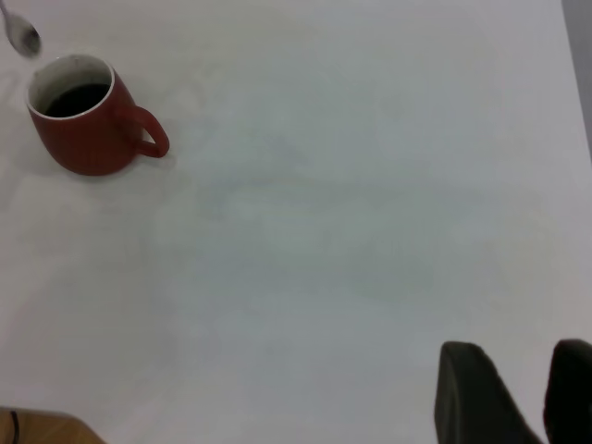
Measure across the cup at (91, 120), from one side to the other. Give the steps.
Real span ≈ 9.9 cm
Edge pixels: (51, 155), (127, 90)
Apparent span = √((127 - 51)² + (155 - 90)²) = 100 px
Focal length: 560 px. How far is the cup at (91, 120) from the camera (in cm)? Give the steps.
Depth = focal length · real span / apparent span = 560 · 9.9 / 100 = 55.4 cm
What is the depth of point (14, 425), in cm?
44.9
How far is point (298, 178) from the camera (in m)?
0.564
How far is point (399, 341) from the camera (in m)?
0.480
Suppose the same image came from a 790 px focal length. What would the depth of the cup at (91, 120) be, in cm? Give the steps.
Depth = focal length · real span / apparent span = 790 · 9.9 / 100 = 78.2 cm
